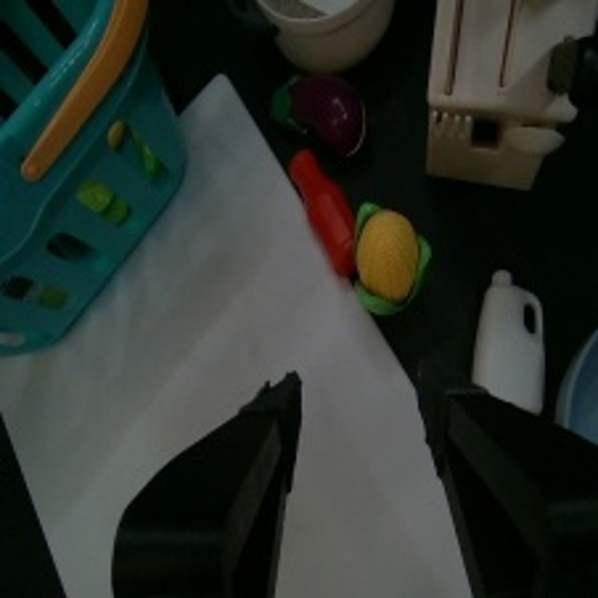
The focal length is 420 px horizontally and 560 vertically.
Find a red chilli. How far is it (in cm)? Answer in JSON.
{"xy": [326, 215], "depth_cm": 25.3}
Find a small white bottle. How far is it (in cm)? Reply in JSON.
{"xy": [509, 347], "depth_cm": 22.3}
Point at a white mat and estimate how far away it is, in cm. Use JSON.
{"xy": [170, 408], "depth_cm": 27.9}
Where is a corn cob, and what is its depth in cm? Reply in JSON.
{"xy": [392, 257], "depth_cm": 20.9}
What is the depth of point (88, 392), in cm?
29.3
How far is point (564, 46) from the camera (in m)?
0.15
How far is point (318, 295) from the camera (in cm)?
27.2
